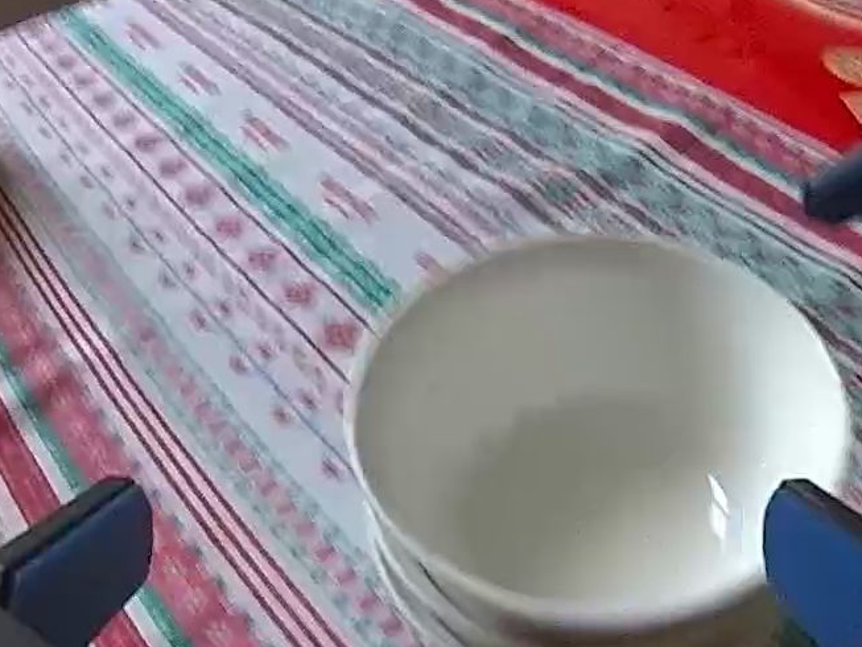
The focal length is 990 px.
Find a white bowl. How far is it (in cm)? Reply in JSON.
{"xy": [576, 427], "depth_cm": 25.1}
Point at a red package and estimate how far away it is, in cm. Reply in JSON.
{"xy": [811, 3], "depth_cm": 56.6}
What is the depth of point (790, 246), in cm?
38.4
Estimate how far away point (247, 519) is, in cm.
29.7
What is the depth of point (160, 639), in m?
0.265
